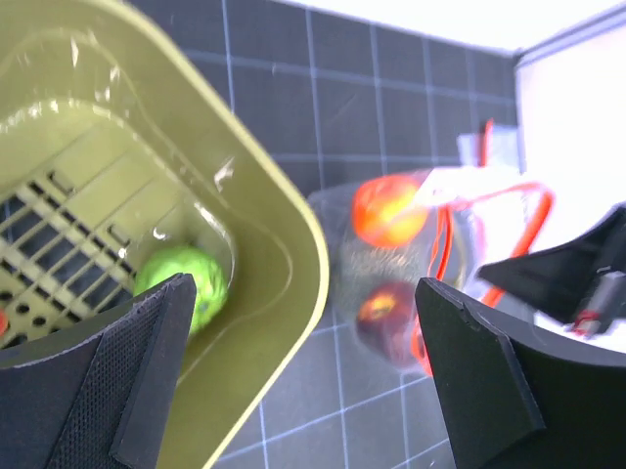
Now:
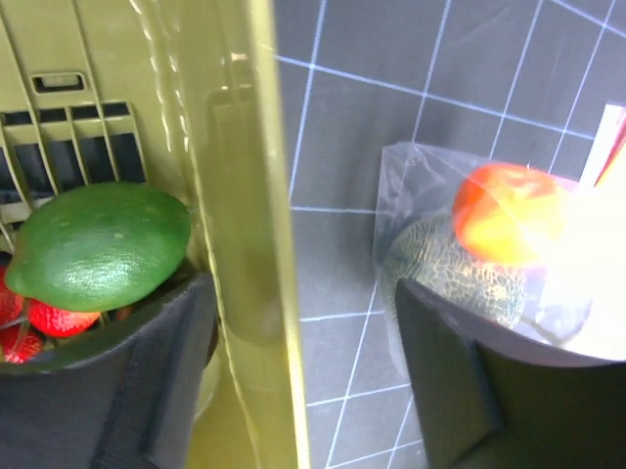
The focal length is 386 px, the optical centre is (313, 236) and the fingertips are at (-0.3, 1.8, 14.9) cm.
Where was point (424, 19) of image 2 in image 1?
[302, 112]
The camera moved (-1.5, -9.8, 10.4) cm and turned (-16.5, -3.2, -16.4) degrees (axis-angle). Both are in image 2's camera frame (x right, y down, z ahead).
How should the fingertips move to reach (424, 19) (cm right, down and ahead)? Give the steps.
Same point in image 1: (302, 112)
Lens distortion: small
With the camera's turn undone = (302, 112) rotated by (16.5, 3.2, 16.4) degrees = (382, -21)
Parallax in x = 382 - 424 = -42 px
Pixels from centre = 382 - 313 = 69 px
Depth = (focal length * move right - pixels from centre * move ahead) / parallax = (386 * (-1.5) - 69 * 10.4) / (-42) = (-579 - 717.6) / (-42) = -1296.6 / (-42) = 30.9 cm
Right of the camera ≈ 9.0 cm
Down from the camera ≈ -17.7 cm
From the fingertips = (right, down, depth) - fingertips = (9.0, -17.7, 30.9) - (-0.3, 1.8, 14.9) = (9.3, -19.5, 16.0) cm
If I closed now, would that point be between the fingertips? no
